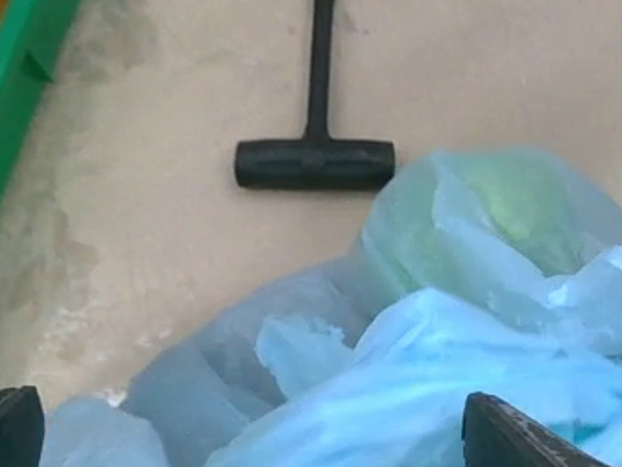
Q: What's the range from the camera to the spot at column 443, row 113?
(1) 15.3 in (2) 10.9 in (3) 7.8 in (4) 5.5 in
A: (1) 15.3 in
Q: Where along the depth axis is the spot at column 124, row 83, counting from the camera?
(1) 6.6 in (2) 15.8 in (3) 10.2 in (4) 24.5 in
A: (2) 15.8 in
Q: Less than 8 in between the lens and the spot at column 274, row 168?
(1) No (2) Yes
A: (1) No
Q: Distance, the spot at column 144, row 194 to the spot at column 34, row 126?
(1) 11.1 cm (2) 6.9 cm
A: (2) 6.9 cm
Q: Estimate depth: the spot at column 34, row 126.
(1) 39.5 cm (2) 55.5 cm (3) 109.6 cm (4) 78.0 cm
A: (1) 39.5 cm
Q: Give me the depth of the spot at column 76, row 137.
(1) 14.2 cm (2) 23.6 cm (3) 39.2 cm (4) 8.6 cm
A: (3) 39.2 cm
